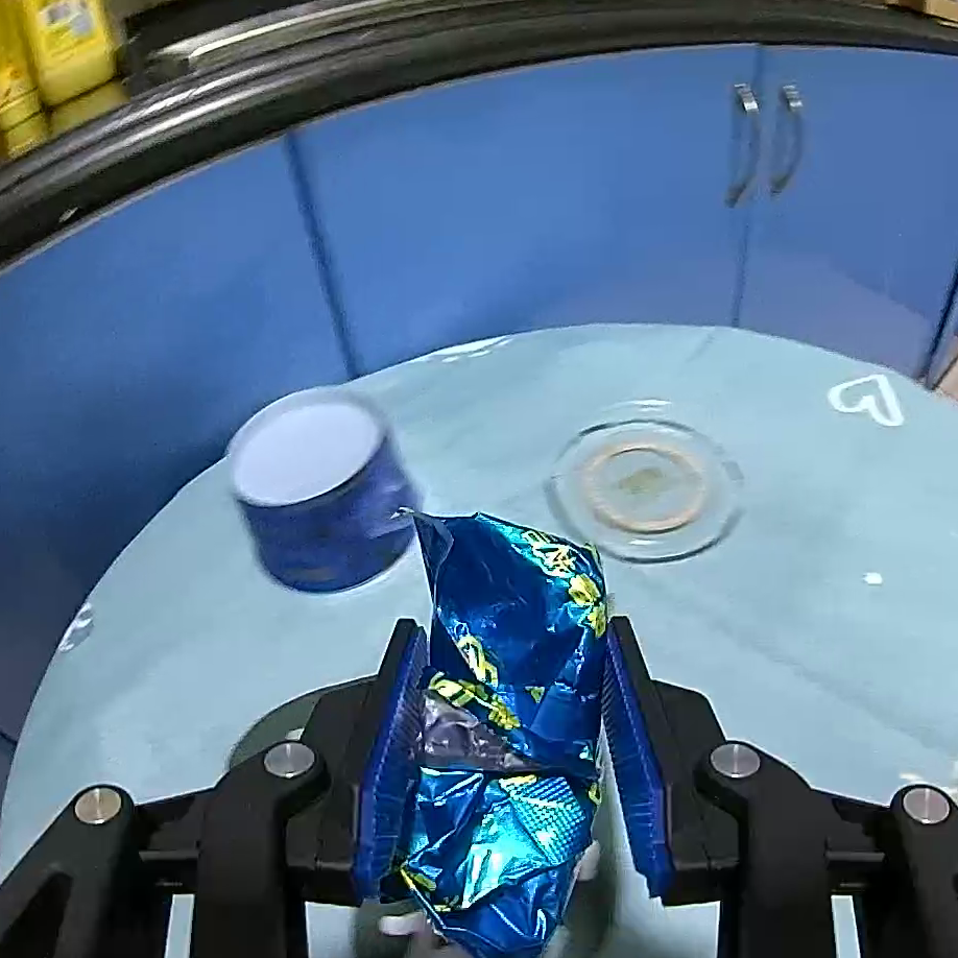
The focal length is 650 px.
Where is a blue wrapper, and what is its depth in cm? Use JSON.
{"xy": [517, 649], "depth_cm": 10.4}
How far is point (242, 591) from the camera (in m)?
0.267
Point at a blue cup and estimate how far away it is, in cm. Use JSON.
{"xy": [319, 484], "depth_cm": 23.4}
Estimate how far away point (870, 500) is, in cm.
26.9
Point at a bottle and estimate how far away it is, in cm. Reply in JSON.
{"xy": [76, 51], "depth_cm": 37.4}
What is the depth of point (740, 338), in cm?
36.4
